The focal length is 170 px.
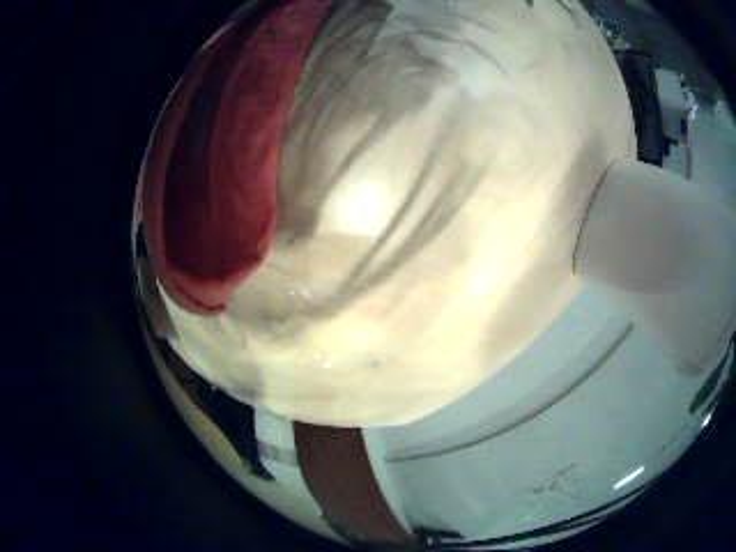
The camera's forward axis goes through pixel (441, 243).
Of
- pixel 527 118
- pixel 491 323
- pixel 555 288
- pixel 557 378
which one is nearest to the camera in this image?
pixel 527 118

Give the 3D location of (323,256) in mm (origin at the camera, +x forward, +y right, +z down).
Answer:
(70, -54, 6)

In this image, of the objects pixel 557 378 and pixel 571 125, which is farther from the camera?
pixel 557 378

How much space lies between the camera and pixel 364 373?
0.125 m

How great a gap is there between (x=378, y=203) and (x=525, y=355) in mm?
773

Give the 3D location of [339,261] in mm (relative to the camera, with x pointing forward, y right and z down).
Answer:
(74, -48, 8)

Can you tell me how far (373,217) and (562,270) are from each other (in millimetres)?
192

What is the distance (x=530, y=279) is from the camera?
143 mm

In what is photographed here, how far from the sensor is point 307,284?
72mm

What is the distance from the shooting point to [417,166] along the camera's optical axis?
2.68 inches

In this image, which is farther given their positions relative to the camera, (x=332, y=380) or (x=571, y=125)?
(x=332, y=380)

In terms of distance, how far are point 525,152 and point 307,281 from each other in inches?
5.26

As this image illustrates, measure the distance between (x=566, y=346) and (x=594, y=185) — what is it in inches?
25.58

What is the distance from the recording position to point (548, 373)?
0.484 m

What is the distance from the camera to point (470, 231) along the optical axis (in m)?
0.093

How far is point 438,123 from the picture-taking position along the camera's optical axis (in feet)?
0.204

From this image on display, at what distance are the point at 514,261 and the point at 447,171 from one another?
8.3 centimetres

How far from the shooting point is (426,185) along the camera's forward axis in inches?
2.88

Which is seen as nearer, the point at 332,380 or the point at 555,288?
the point at 332,380

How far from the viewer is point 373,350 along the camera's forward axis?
112 millimetres

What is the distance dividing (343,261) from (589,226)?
202mm

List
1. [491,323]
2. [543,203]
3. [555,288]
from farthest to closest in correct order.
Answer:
1. [555,288]
2. [491,323]
3. [543,203]

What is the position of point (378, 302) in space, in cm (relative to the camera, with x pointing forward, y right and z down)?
(9.3, -3.6, 3.4)
